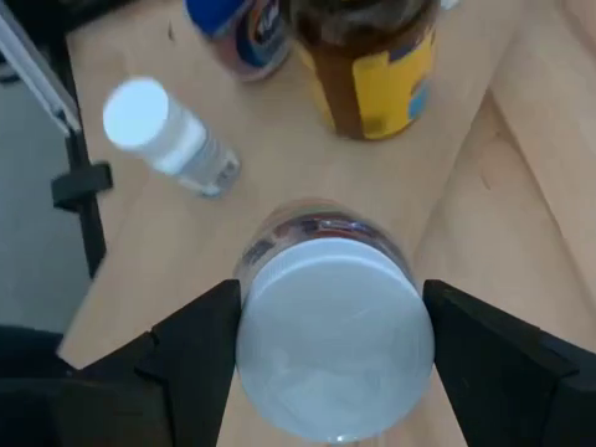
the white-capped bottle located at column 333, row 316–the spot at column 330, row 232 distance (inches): 0.9
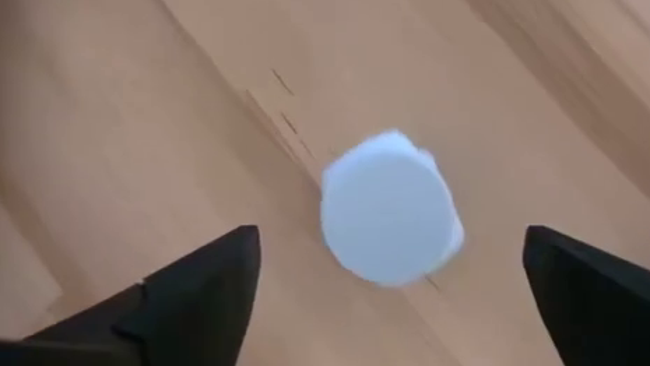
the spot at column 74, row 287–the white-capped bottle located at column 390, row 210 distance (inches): 7.5
